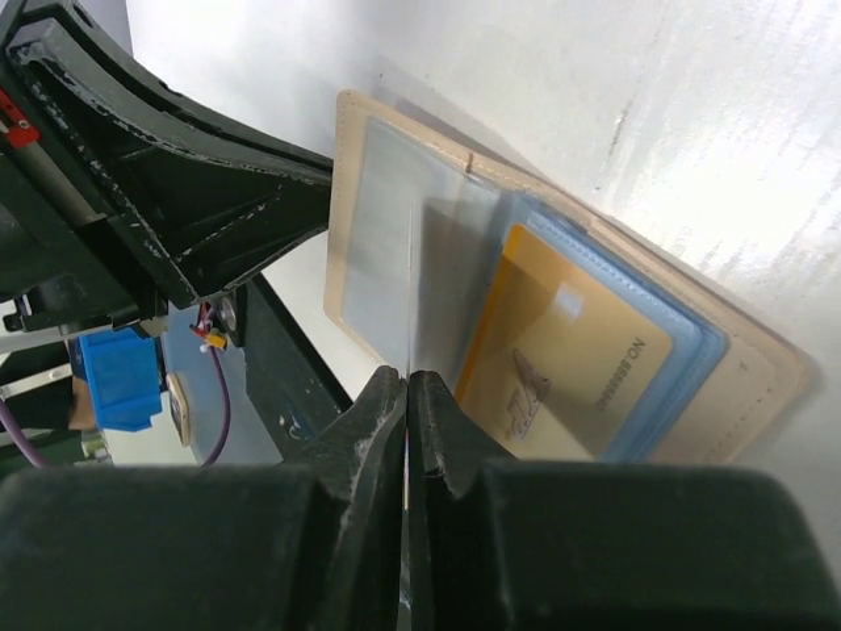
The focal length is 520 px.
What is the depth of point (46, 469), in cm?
3.4
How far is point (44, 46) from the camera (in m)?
0.139
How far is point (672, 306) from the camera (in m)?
0.115
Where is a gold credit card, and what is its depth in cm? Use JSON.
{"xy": [565, 358], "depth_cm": 14.0}
